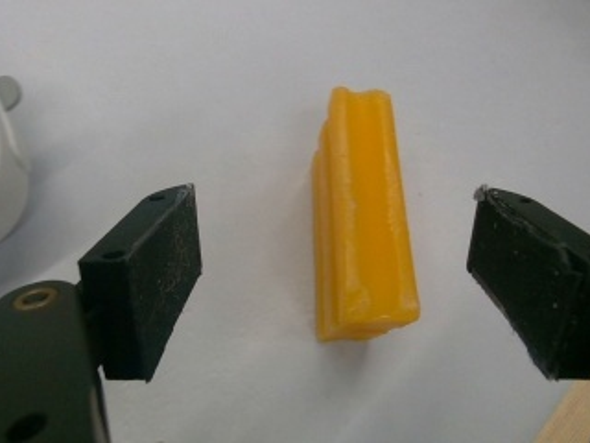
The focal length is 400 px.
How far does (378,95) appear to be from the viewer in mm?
184

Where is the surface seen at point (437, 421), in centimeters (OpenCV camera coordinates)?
(7.0, 9.8, 19.3)

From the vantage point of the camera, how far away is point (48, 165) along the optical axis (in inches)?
9.07

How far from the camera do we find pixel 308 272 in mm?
218

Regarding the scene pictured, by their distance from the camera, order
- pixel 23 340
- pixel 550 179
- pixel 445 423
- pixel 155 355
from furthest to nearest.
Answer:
1. pixel 550 179
2. pixel 445 423
3. pixel 155 355
4. pixel 23 340

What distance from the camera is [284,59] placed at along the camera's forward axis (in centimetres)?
27.5

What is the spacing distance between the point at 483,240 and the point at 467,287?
135 millimetres

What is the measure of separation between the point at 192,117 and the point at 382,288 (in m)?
0.167

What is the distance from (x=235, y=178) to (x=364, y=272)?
11.6cm

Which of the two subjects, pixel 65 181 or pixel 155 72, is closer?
pixel 65 181

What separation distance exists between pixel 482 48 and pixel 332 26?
11.5 cm

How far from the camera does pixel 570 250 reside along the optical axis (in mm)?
73

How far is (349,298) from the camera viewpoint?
14.6 centimetres

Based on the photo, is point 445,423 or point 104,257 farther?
point 445,423

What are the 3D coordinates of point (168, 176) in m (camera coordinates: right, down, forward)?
(-0.073, -0.026, 0.234)

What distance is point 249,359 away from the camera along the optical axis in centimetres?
19.8

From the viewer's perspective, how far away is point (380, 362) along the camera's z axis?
0.202 meters
